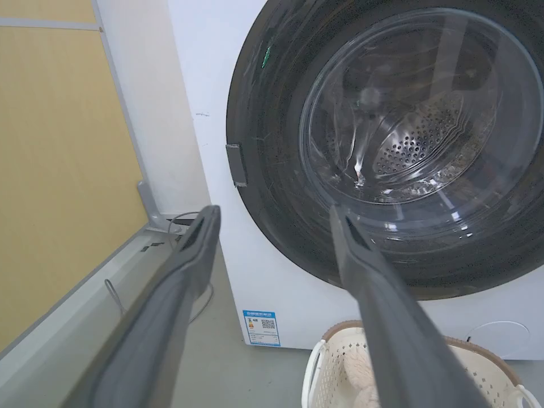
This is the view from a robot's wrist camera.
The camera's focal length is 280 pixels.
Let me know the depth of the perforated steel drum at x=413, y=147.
roughly 412 mm
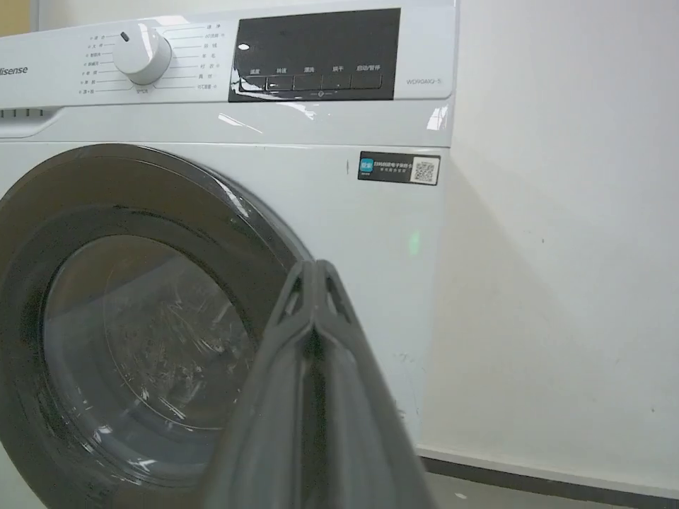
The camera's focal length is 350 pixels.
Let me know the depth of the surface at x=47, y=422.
roughly 400 mm
